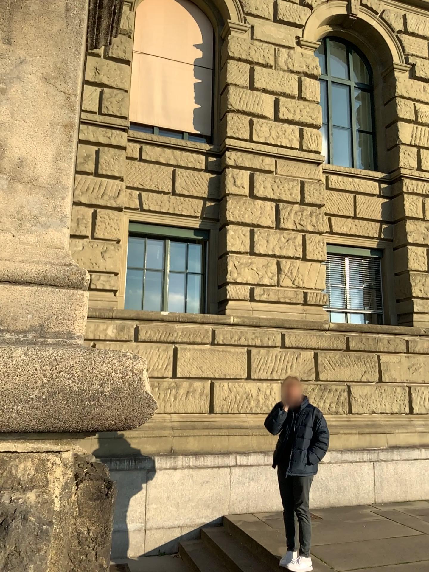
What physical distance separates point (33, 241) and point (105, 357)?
13.6 inches

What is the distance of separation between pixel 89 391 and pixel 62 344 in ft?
0.39

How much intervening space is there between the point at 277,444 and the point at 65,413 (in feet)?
14.8

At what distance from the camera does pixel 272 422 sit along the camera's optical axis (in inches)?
196

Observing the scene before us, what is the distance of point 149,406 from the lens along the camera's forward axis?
0.85 metres

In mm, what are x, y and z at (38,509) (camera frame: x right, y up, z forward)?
(-314, -410, 851)

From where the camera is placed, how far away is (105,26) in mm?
1500

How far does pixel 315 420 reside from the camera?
4836 millimetres

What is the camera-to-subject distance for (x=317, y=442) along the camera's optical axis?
478 cm

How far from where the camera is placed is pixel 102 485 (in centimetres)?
99

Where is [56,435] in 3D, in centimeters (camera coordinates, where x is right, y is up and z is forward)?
(-30, -30, 92)

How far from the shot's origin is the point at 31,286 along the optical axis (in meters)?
0.98

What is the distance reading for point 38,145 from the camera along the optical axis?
1.06m

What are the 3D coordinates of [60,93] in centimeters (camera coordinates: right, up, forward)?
(-35, 43, 110)

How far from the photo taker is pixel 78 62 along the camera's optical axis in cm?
114
